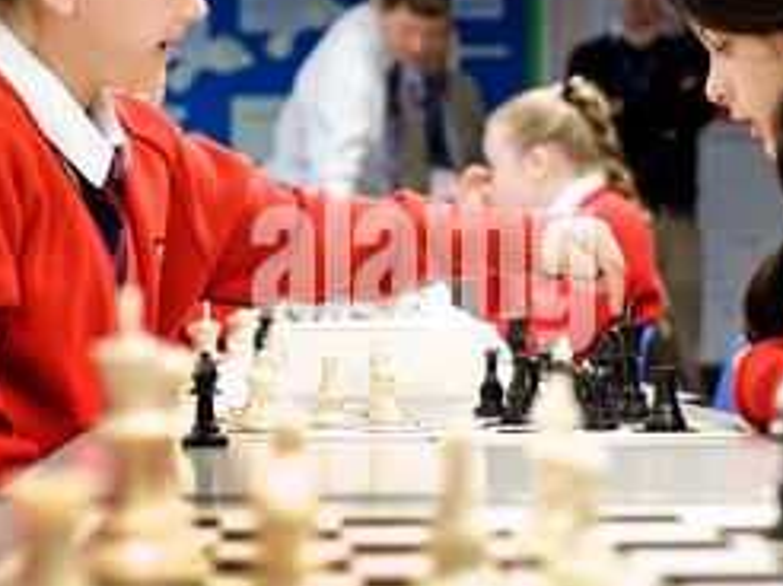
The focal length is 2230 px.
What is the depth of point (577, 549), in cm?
64.8
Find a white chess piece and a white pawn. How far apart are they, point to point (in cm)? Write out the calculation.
White chess piece: pixel (144, 463), depth ≈ 67.1 cm
White pawn: pixel (463, 558), depth ≈ 62.1 cm
Difference in the image plane ≈ 9.8 cm
Depth difference = 67.1 − 62.1 = 5.0 cm
Total distance = √(difference in the image plane² + depth difference²) = √(9.8² + 5.0²) = 11.0 cm
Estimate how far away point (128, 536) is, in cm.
65.3
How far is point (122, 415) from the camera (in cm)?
67.4
